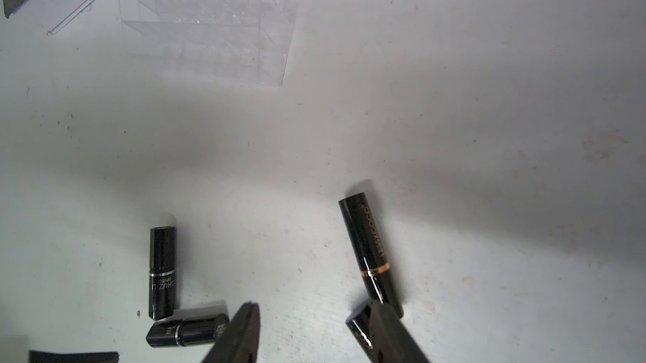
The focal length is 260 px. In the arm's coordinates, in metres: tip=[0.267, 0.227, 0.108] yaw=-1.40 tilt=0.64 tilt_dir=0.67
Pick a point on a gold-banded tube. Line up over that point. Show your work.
Gold-banded tube: at (370, 252)
Going straight down, the gripper lands at: (355, 260)
Error right in the picture ≈ 0.011 m
Error up in the picture ≈ 0.006 m
Picture right, in the arm's axes = (cos(yaw), sin(yaw)) = (cos(-1.40), sin(-1.40)) = (0.170, -0.985)
Picture up, in the arm's axes = (-sin(yaw), cos(yaw)) = (0.985, 0.170)
Move = error right × picture right + error up × picture up = 0.011 × (0.170, -0.985) + 0.006 × (0.985, 0.170) = (0.008, -0.010) m
New position = tip + move = (0.267, 0.227) + (0.008, -0.010) = (0.275, 0.217) m
Length of the move = √(0.008² + (-0.010)²) = 0.013 m
Lined up before moving (within 0.02 m)? 0.013 < 0.02, so yes
